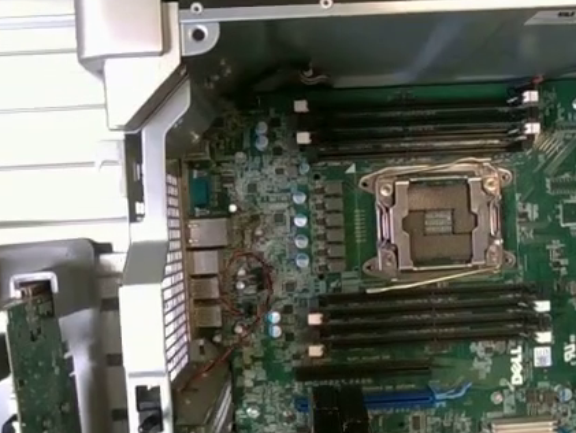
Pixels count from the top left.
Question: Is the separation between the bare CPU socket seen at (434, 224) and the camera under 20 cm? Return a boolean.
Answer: False

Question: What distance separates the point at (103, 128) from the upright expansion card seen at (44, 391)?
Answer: About 17.8 cm

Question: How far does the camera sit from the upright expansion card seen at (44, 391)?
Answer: About 31.7 cm

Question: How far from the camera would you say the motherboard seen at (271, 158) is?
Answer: About 36.1 cm

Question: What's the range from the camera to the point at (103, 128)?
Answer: About 38.0 cm

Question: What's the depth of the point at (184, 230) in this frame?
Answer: About 32.8 cm

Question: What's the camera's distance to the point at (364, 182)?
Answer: About 35.9 cm

